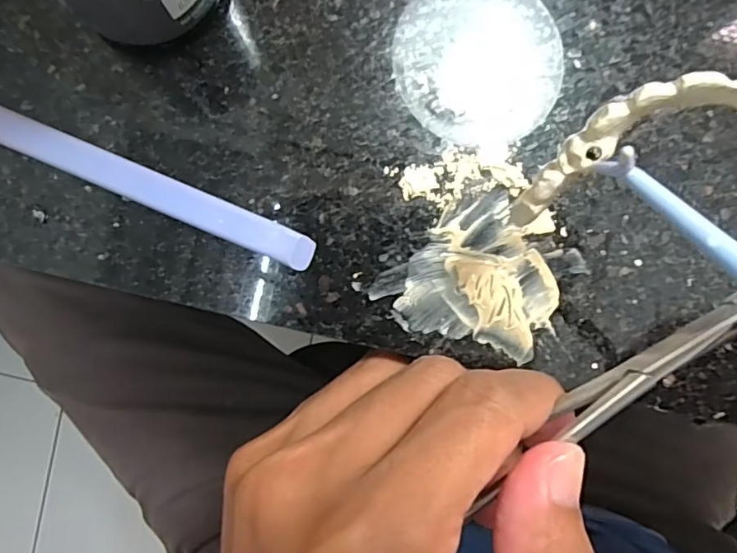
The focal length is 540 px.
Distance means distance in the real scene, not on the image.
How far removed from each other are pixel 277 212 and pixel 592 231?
85 millimetres

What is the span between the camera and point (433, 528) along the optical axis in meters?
0.103

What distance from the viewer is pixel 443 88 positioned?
148 mm

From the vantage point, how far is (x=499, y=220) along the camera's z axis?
150mm

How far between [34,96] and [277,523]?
0.130 meters

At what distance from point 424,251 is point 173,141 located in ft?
0.248

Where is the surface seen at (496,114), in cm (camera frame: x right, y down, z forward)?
(3.4, -4.3, 14.9)

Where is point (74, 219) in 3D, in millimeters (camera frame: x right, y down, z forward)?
(-83, -16, 142)

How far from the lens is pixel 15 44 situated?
139mm

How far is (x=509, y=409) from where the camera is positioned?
119mm

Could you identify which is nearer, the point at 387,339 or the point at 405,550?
the point at 405,550

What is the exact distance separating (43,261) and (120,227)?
24 millimetres

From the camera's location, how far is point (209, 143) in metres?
0.144

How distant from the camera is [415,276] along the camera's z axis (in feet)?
0.488

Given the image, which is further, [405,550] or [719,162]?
[719,162]

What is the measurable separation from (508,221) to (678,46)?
0.062 meters

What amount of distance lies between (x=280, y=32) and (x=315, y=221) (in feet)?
0.171

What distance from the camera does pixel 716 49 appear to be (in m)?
0.152

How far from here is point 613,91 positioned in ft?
0.495

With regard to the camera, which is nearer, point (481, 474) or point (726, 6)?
point (481, 474)

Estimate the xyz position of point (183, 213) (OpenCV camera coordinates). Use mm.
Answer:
(-51, -17, 142)
